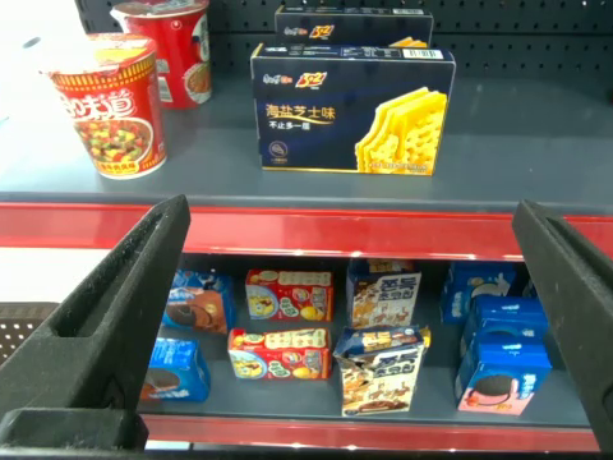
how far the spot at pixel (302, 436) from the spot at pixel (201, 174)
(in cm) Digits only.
44.2
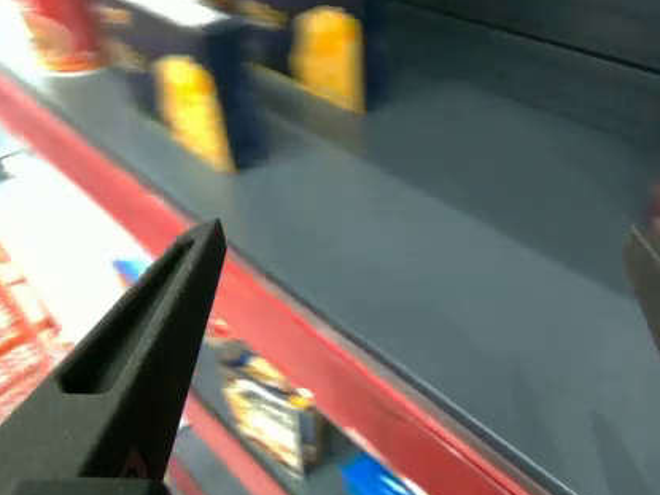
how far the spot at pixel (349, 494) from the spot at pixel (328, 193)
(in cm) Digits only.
30.0
